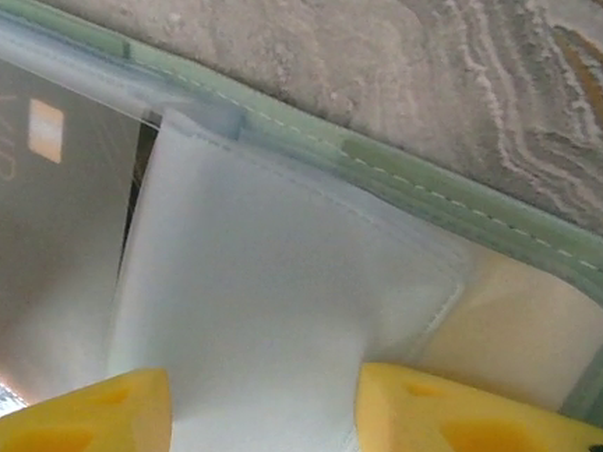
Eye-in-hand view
What distance is point x=458, y=416 from the camera at in millimeters? Roughly is fine. Number only.
75

Where along the depth axis is point x=585, y=349, counting from the camera in millimeters? Roughly is fine. Number only.
80

how far away is point x=458, y=416 from point x=306, y=67
Give it in millimeters. Roughly is fine. Number only.
55

I'm wondering how far point x=264, y=56 is from point x=585, y=349. Give it in millimeters. Roughly is fine. Number only.
65

